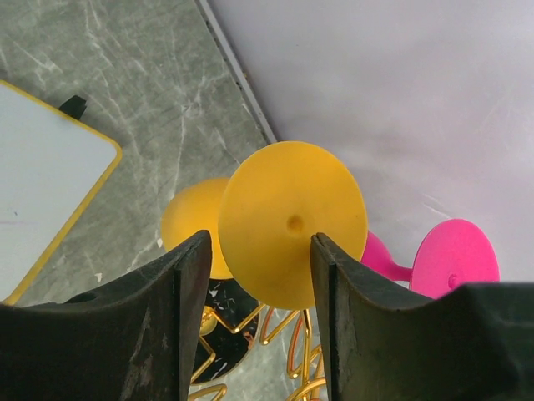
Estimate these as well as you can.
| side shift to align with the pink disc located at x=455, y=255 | right 0.109 metres |
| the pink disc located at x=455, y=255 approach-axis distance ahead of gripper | 0.013 metres |
